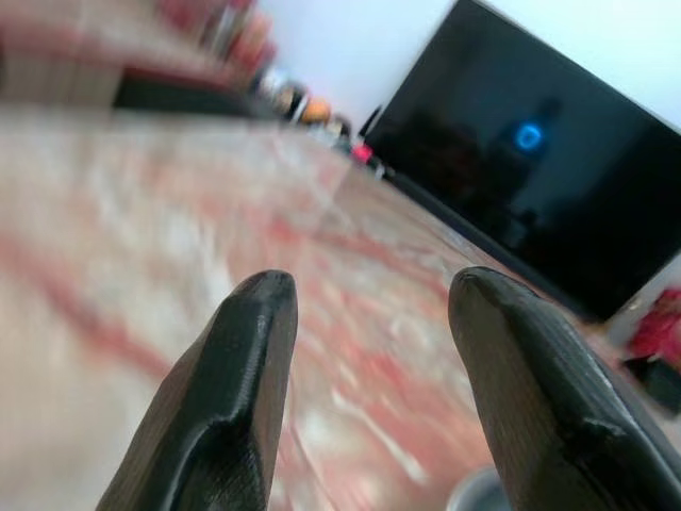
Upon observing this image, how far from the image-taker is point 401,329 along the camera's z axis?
39.4 cm

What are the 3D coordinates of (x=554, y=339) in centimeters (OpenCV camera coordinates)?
(3.3, 1.3, 6.8)

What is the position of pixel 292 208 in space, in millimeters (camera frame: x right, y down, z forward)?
(-59, -52, 486)

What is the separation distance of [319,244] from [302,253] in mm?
45

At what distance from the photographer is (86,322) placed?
0.703ft

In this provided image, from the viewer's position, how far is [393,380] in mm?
320

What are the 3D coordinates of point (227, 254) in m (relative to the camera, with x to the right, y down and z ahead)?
(-0.090, 0.000, 0.331)

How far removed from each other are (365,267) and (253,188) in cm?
14.9

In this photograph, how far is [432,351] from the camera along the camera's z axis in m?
0.39

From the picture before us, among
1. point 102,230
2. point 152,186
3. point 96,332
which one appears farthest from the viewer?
point 152,186

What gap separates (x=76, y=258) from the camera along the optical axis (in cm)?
24.5

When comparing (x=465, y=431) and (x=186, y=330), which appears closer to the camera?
(x=186, y=330)

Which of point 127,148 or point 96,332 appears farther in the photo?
point 127,148

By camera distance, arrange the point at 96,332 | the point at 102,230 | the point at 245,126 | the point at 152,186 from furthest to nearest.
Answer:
the point at 245,126 → the point at 152,186 → the point at 102,230 → the point at 96,332

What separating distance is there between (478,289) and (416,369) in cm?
28.0

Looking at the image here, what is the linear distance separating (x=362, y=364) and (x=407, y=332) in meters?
0.09

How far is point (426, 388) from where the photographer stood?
1.105ft

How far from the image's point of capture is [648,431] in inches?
2.36

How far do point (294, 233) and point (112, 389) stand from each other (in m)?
0.26

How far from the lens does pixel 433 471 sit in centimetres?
26.4

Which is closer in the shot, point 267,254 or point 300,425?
point 300,425

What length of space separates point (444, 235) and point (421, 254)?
202mm

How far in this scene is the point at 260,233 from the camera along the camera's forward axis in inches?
15.46
